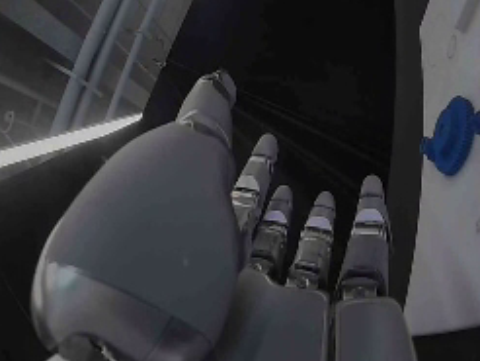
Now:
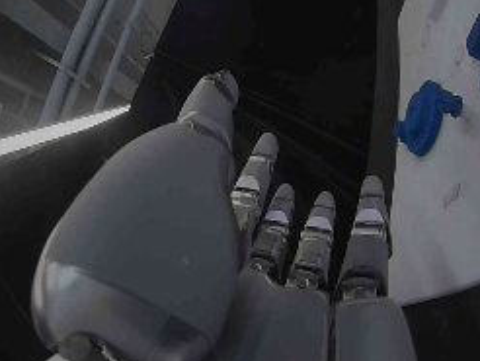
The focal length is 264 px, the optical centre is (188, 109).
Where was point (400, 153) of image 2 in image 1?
[427, 171]
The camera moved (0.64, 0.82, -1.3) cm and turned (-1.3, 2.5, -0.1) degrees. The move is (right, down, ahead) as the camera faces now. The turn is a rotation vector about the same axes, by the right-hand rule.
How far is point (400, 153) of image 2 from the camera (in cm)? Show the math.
Match in image 1: (427, 171)
Lens distortion: too large to triangulate
Estimated depth ≈ 20.9 cm
